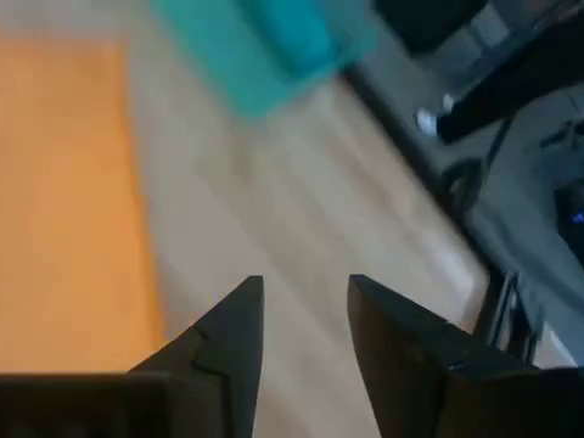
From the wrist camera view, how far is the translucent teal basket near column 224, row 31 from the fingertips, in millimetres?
approx 342 millimetres
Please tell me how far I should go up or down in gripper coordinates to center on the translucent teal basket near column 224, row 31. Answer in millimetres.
In gripper coordinates, the vertical correction needed to align with the translucent teal basket near column 224, row 31 is 94 millimetres up.
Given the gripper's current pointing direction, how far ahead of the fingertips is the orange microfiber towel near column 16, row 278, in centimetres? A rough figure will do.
Approximately 10 centimetres.
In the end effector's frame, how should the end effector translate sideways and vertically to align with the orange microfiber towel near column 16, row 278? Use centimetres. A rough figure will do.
You'd move 15 centimetres to the left and 5 centimetres down.
